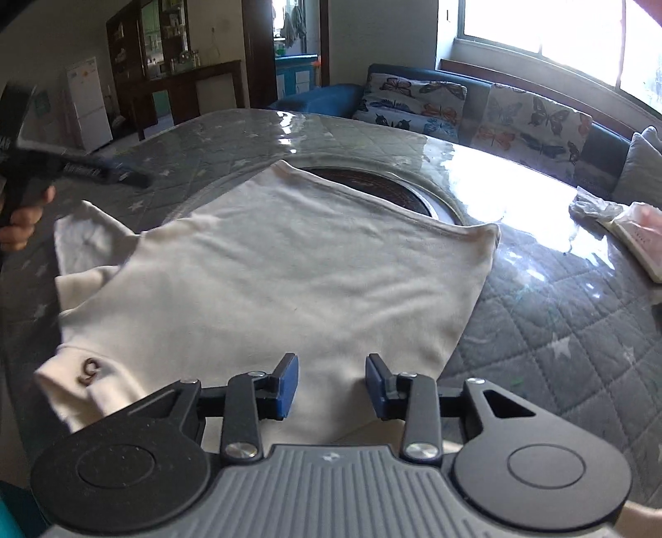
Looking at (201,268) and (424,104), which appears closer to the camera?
(201,268)

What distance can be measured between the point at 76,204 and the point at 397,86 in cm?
173.7

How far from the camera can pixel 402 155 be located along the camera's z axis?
0.424 meters

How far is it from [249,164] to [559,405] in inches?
17.58

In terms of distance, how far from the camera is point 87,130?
2.941 metres

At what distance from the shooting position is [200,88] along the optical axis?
245.6 centimetres

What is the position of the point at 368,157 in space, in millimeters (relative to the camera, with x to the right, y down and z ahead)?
(54, -186, 413)

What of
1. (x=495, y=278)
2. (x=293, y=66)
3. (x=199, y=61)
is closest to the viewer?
(x=495, y=278)

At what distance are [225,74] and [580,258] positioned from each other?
3.051 meters

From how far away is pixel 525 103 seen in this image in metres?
1.176

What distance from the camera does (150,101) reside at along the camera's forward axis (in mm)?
3265

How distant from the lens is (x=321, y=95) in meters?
1.407

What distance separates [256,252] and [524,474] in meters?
0.246

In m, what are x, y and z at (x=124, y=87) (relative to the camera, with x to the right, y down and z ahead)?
(-3.231, -3.130, 3.238)

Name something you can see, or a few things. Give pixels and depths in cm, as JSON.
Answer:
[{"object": "cream-white garment", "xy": [290, 273], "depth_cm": 23.7}, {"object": "dark round inset", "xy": [372, 186], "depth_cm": 35.1}, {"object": "sleeve", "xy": [91, 240], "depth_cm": 28.3}, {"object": "grey quilted table cover", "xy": [559, 348], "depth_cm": 17.9}]

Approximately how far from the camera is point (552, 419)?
57mm

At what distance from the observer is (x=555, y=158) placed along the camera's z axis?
1.199 m

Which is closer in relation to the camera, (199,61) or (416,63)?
(416,63)
